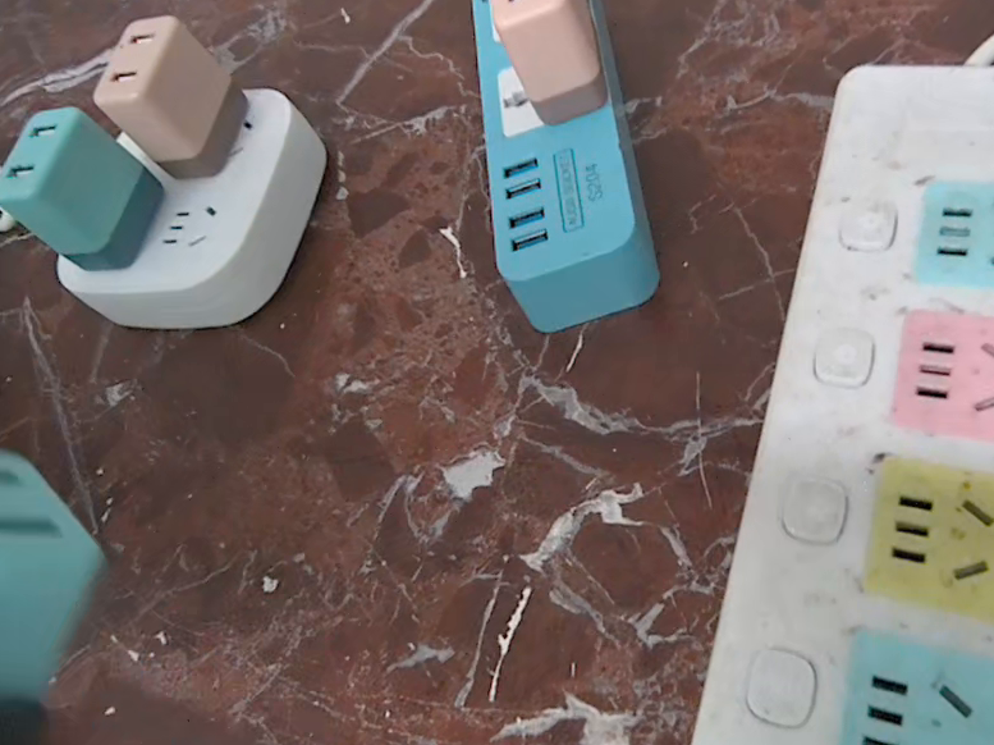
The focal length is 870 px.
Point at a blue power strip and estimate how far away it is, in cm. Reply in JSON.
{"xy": [571, 233], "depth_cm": 28.9}
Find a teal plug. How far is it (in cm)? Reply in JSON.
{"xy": [77, 184], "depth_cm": 32.4}
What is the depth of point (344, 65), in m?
0.42
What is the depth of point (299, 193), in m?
0.36
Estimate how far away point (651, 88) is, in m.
0.35
